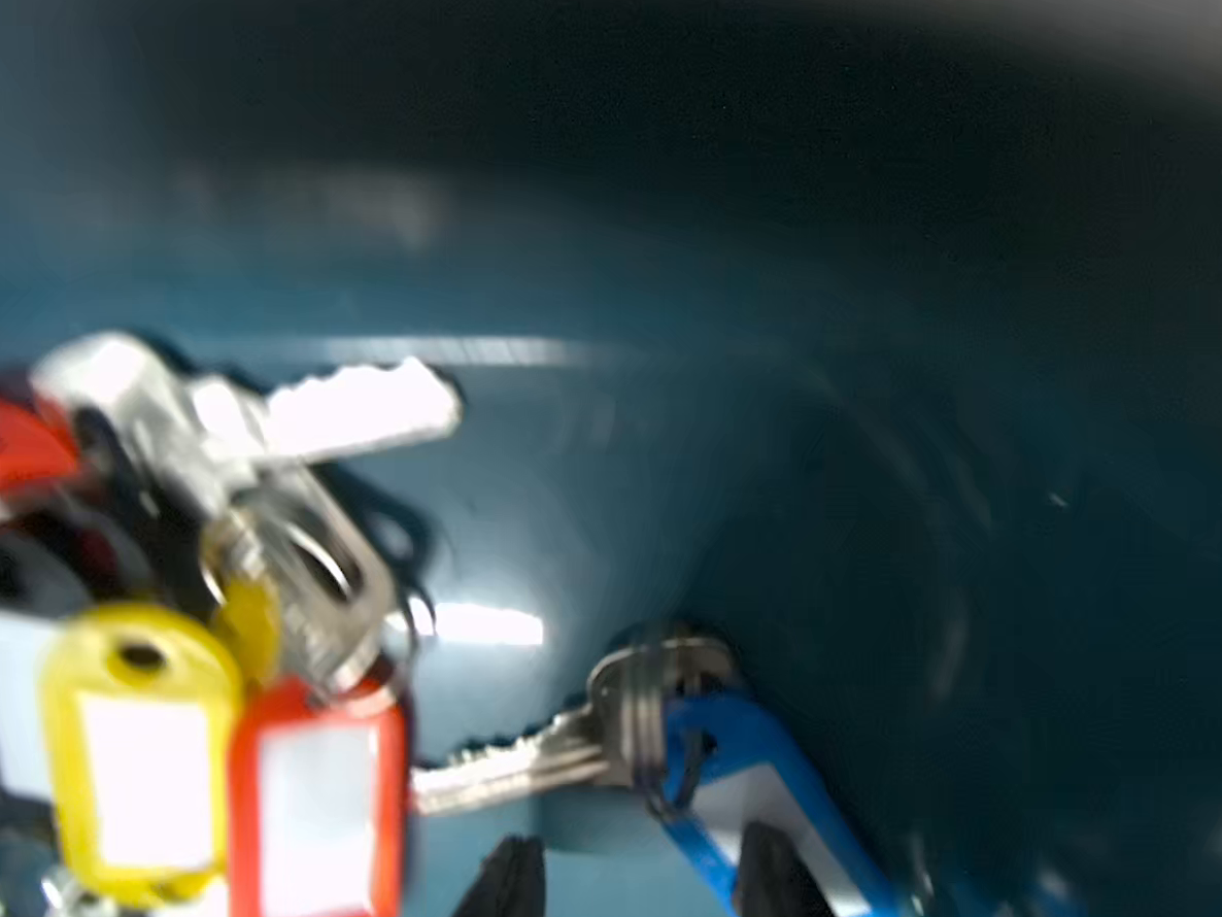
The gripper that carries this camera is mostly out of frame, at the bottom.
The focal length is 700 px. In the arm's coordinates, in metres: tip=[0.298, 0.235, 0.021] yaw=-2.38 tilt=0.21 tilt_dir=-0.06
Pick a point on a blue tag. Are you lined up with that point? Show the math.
Blue tag: pixel (758, 777)
Where the gripper would land: (653, 857)
Gap right in the picture ~ 0.014 m
Gap up in the picture ~ 0.019 m
Picture right, in the arm's axes = (cos(yaw), sin(yaw)) = (cos(-2.38), sin(-2.38)) = (-0.724, -0.690)
Picture up, in the arm's axes = (-sin(yaw), cos(yaw)) = (0.690, -0.724)
Move = gap right * picture right + gap up * picture up = 0.014 * (-0.724, -0.690) + 0.019 * (0.690, -0.724) = (0.003, -0.023) m
Target = tip + move = (0.298, 0.235) + (0.003, -0.023) = (0.301, 0.212) m
Distance to move = sqrt(0.003**2 + (-0.023)**2) = 0.023 m
Lined up (within 0.02 m)? 0.023 >= 0.02, so no
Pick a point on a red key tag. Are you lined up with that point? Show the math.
Red key tag: pixel (312, 759)
Where the gripper would land: (653, 857)
Gap right in the picture ~ -0.044 m
Gap up in the picture ~ 0.016 m
Picture right, in the arm's axes = (cos(yaw), sin(yaw)) = (cos(-2.38), sin(-2.38)) = (-0.724, -0.690)
Picture up, in the arm's axes = (-sin(yaw), cos(yaw)) = (0.690, -0.724)
Move = gap right * picture right + gap up * picture up = -0.044 * (-0.724, -0.690) + 0.016 * (0.690, -0.724) = (0.043, 0.019) m
Target = tip + move = (0.298, 0.235) + (0.043, 0.019) = (0.341, 0.254) m
Distance to move = sqrt(0.043**2 + 0.019**2) = 0.047 m
Lined up (within 0.02 m)? 0.047 >= 0.02, so no
